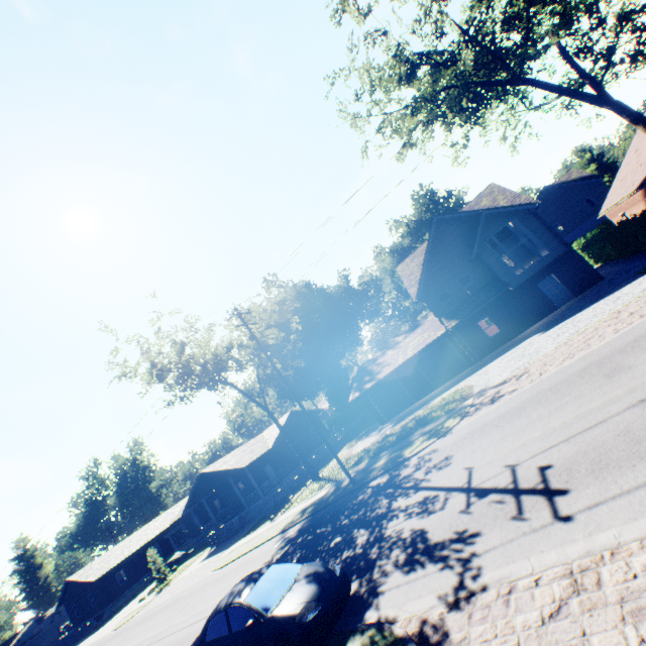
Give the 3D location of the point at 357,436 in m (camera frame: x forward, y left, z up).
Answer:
(34.16, -3.68, -12.01)

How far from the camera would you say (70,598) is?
43.0 meters

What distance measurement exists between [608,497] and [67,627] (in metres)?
67.5

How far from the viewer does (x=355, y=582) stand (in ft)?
27.9

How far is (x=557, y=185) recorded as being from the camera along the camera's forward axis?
47.3m

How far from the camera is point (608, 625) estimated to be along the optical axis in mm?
3803

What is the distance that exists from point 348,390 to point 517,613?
54.7 metres

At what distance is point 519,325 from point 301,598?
23.7 metres

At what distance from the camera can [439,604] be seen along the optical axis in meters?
5.88

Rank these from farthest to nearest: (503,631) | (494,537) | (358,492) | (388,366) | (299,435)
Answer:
(299,435)
(388,366)
(358,492)
(494,537)
(503,631)

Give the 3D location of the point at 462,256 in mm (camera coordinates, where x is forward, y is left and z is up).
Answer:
(25750, -11145, 5271)

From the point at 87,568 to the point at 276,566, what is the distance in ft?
171

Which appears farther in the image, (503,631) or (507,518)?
(507,518)

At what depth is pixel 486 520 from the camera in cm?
715

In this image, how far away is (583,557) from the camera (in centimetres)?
479

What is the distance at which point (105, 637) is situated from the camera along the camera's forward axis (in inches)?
1072

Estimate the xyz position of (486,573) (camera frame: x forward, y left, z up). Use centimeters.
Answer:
(577, -291, -448)

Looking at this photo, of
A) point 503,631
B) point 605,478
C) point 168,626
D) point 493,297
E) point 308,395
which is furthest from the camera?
point 308,395

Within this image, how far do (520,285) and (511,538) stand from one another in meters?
22.3

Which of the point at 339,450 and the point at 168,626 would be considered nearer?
the point at 168,626

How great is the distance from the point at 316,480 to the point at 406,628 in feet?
71.5

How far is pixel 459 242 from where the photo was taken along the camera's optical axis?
25766 mm

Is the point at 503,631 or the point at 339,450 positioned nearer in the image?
the point at 503,631
